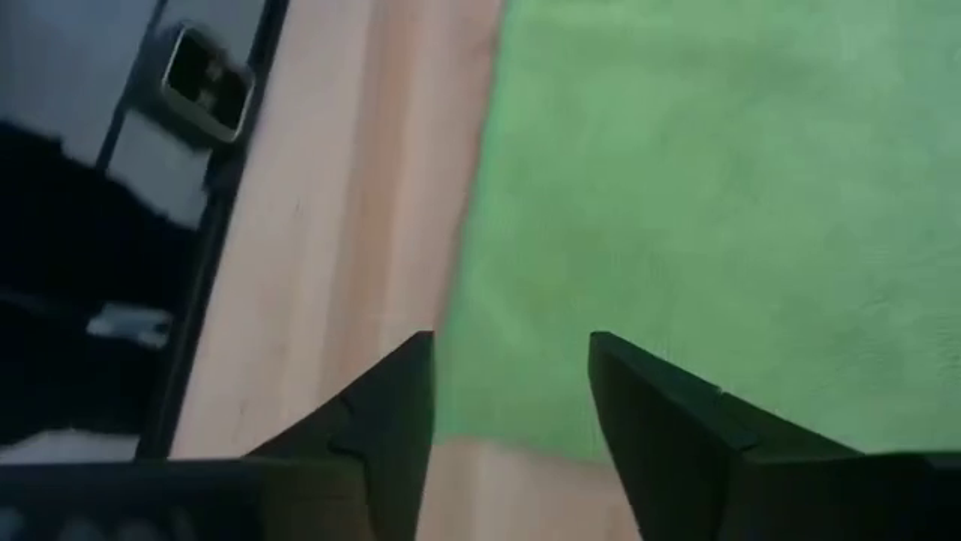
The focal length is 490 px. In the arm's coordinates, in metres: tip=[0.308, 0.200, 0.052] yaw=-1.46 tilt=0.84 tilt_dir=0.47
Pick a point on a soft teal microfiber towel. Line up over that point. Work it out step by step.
Soft teal microfiber towel: pixel (715, 217)
Going straight down, the gripper lands at: (578, 393)
Error right in the image ≈ 0.052 m
Error up in the image ≈ 0.057 m
Image right, in the arm's axes = (cos(yaw), sin(yaw)) = (cos(-1.46), sin(-1.46)) = (0.111, -0.994)
Image up, in the arm's axes = (-sin(yaw), cos(yaw)) = (0.994, 0.111)
Move = error right × image right + error up × image up = 0.052 × (0.111, -0.994) + 0.057 × (0.994, 0.111) = (0.062, -0.045) m
Target = tip + move = (0.308, 0.200) + (0.062, -0.045) = (0.370, 0.155) m
Length of the move = √(0.062² + (-0.045)²) = 0.077 m
Lined up already (within 0.02 m)? 0.077 ≥ 0.02, so no
